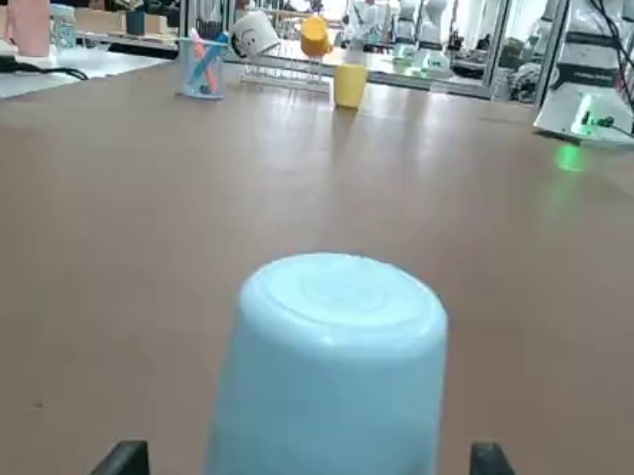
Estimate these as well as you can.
Tell me the end-effector-frame translation to the blue IKEA cup at (324, 421). Give it in centimeters. Right: 0.4 cm, up: 1.8 cm, back: 2.1 cm.
